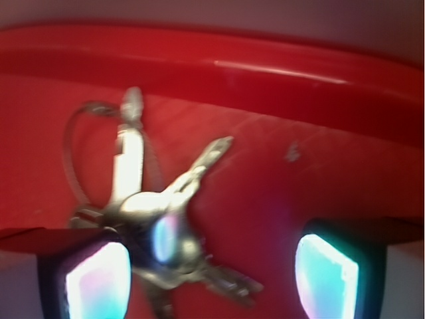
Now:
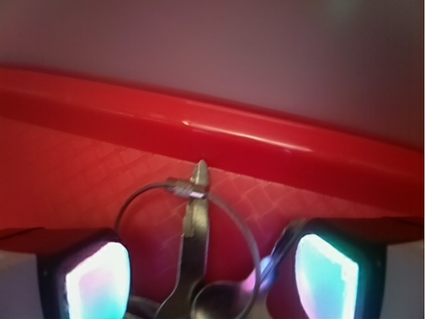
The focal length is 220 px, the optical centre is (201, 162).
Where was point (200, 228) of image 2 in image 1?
moved
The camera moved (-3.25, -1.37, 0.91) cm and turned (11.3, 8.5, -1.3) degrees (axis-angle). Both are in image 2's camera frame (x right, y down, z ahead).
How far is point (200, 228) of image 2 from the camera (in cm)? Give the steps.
Match in image 1: it moved, so can't triangulate
Depth by eye: about 8.0 cm
